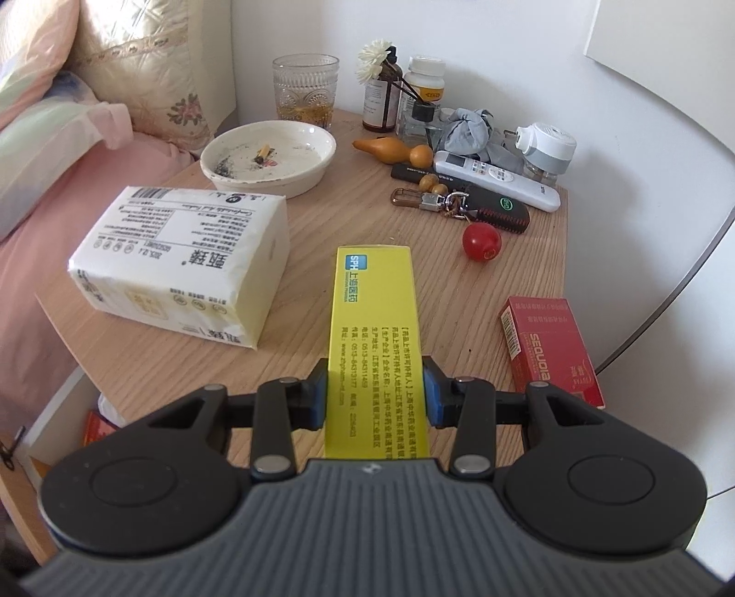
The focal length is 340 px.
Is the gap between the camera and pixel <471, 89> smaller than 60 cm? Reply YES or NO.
YES
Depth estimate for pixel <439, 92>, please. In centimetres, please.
around 35.4 cm
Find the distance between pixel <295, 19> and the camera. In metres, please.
around 0.376 m
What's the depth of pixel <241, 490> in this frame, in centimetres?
around 5.0 cm
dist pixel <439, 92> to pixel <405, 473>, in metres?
around 0.403 m
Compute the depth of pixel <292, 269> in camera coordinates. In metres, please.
around 0.242 m
